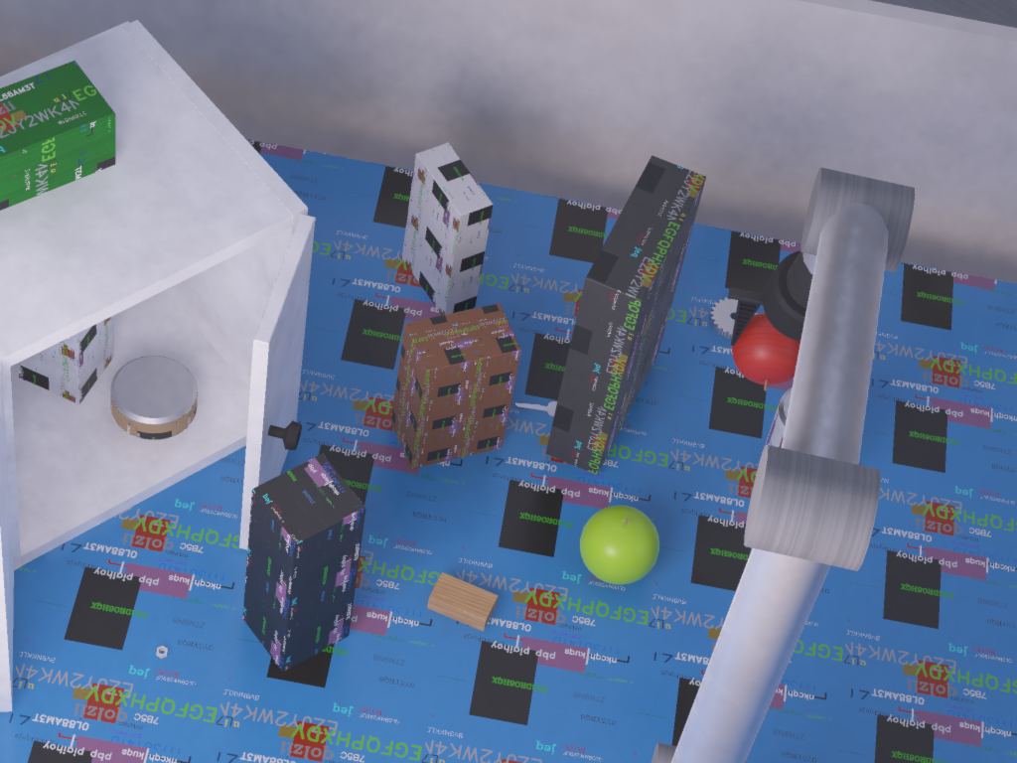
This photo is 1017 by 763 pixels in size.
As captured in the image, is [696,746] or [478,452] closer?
[696,746]

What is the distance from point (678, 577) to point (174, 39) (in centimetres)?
83.6

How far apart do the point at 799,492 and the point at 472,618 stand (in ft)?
2.484

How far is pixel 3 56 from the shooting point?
113.27 inches

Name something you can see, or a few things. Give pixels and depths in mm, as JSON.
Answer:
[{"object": "can", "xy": [153, 397], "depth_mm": 2516}, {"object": "block", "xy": [462, 601], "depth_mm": 2452}]

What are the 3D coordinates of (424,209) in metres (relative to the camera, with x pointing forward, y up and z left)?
(2.630, 0.177, 0.086)

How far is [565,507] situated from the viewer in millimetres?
2559

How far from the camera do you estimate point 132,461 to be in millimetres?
2509

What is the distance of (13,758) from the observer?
231.6 centimetres

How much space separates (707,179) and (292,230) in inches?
27.19

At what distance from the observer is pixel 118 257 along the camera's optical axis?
2.260 metres

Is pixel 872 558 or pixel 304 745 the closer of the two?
pixel 304 745

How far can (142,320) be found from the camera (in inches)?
103.02

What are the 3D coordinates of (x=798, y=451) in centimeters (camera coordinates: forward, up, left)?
(178.5, -4.9, -20.2)

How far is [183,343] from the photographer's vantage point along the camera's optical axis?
8.547 feet

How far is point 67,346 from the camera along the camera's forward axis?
247.6 cm

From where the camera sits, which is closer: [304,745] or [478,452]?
[304,745]

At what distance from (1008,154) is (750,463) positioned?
46.9cm
